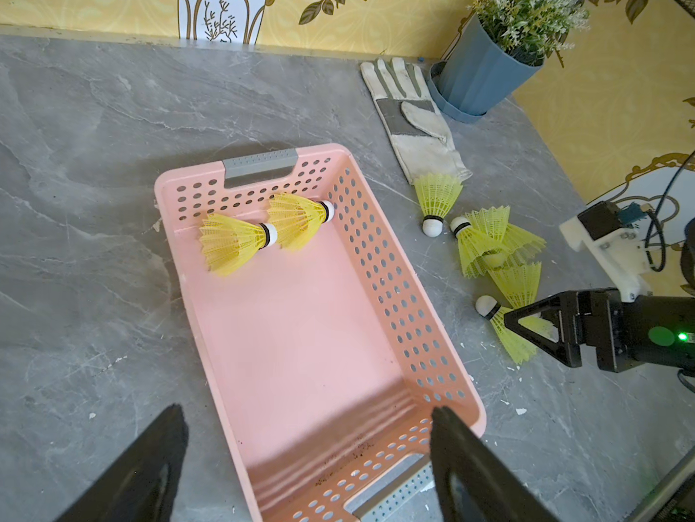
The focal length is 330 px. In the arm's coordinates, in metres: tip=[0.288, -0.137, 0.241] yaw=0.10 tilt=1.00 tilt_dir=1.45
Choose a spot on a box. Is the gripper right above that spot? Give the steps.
Box: pixel (310, 332)
Spot straight below the gripper: (230, 427)
Offset right in the picture ~ 0.087 m
Offset up in the picture ~ 0.085 m
Picture right, in the arm's axes = (cos(yaw), sin(yaw)) = (cos(0.10), sin(0.10)) = (0.995, 0.100)
Picture up, in the arm's axes = (-sin(yaw), cos(yaw)) = (-0.100, 0.995)
Move = offset right * picture right + offset up * picture up = 0.087 * (0.995, 0.100) + 0.085 * (-0.100, 0.995) = (0.078, 0.093) m
Target = tip + move = (0.288, -0.137) + (0.078, 0.093) = (0.366, -0.044) m
Distance to move = sqrt(0.078**2 + 0.093**2) = 0.121 m
Lined up (within 0.02 m)? 0.121 >= 0.02, so no
